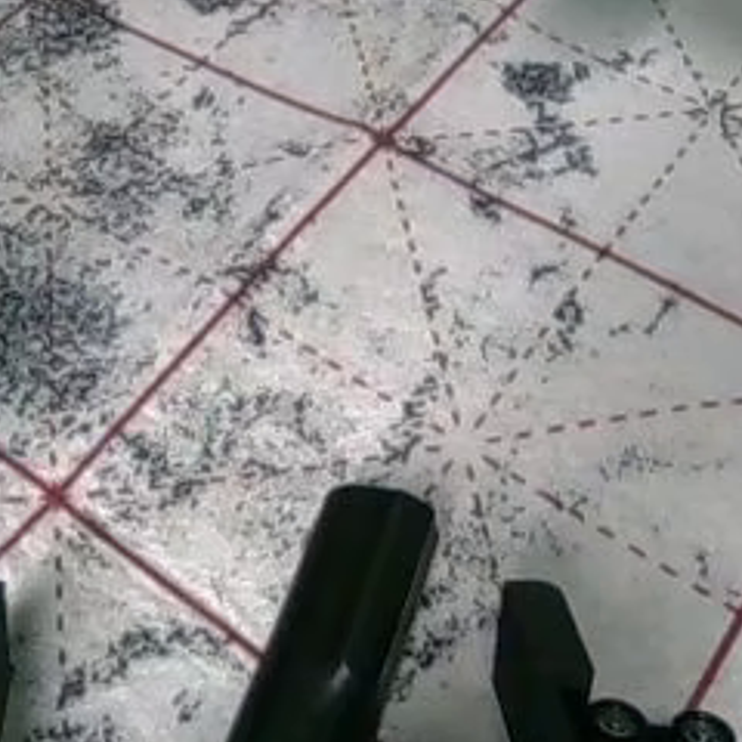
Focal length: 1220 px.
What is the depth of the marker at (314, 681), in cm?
16.9
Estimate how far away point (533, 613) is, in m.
0.15
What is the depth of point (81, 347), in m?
0.23
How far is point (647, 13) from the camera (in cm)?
27.2
